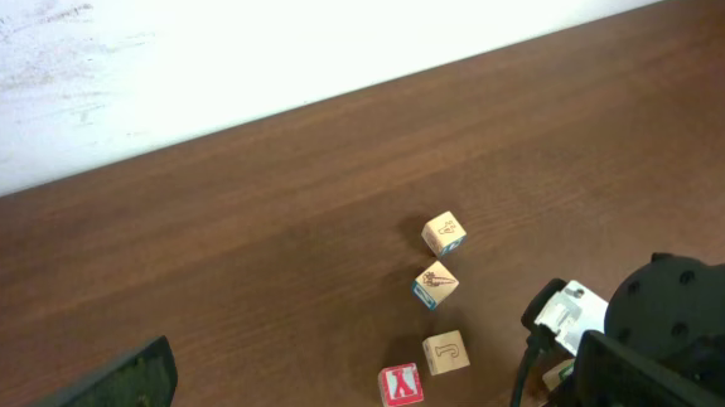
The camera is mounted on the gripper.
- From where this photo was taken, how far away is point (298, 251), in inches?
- It's about 16.6 inches away.
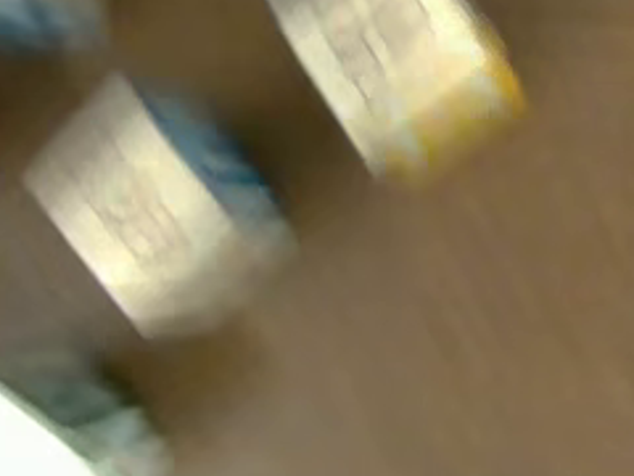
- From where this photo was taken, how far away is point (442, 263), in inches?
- It's about 7.0 inches away.
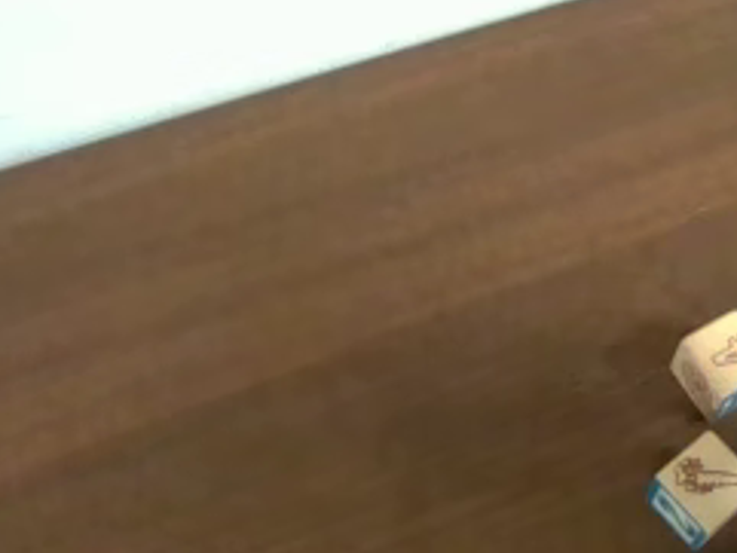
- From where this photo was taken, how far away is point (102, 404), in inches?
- It's about 17.3 inches away.
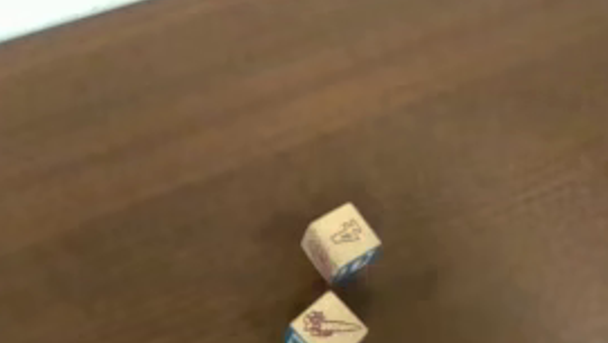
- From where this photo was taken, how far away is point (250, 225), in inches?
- It's about 17.3 inches away.
